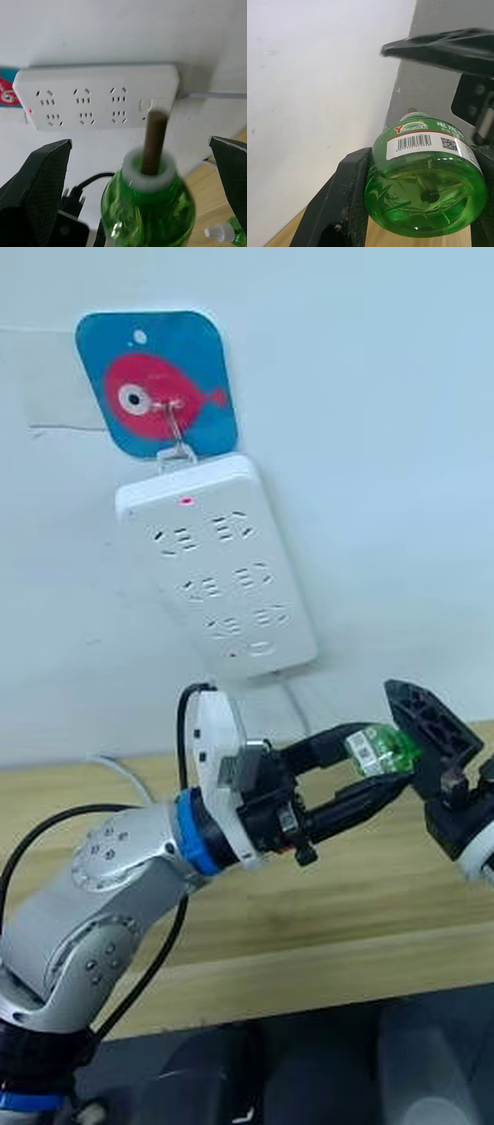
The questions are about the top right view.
* **the bottle @ (x=424, y=185) aperture needed:** 0.04 m
